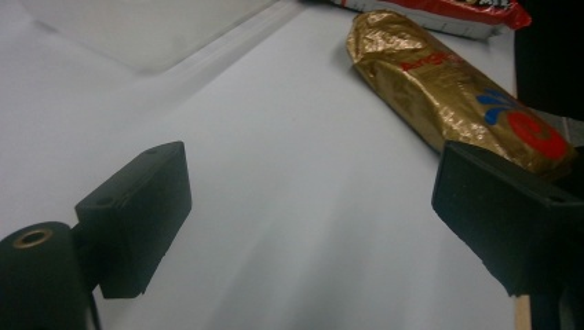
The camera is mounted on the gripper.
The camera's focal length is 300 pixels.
Question: Work out how long the gold packet is. Use centimeters. Digits only.
Answer: 16.9

